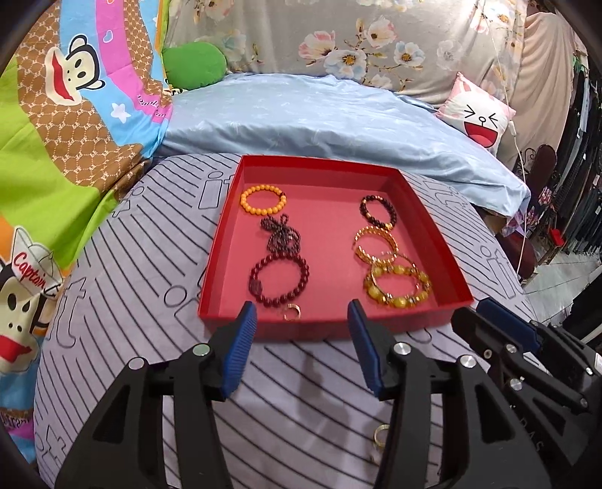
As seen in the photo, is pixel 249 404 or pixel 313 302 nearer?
pixel 249 404

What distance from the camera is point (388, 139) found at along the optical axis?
1.578ft

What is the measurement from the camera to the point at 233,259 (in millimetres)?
242

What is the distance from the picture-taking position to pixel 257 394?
0.511 ft

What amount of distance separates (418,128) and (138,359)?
841mm

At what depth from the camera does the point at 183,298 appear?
205 millimetres

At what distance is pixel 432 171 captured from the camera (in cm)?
50.4

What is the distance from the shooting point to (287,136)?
45.7 centimetres

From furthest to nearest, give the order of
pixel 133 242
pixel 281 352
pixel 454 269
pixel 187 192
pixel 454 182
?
pixel 454 182 > pixel 187 192 > pixel 133 242 > pixel 454 269 > pixel 281 352

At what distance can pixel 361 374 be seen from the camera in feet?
0.568

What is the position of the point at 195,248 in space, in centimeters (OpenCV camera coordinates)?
(-12.2, 0.5, 25.0)

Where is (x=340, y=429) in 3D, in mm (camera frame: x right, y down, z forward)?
(32, 148, 140)

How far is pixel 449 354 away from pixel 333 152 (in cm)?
44.4

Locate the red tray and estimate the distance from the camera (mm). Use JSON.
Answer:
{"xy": [376, 171], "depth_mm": 334}

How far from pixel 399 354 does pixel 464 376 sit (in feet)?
0.087

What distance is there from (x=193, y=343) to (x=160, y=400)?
0.126 m

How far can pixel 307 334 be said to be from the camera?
17.4 cm

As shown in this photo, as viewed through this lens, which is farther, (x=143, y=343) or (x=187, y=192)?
(x=187, y=192)
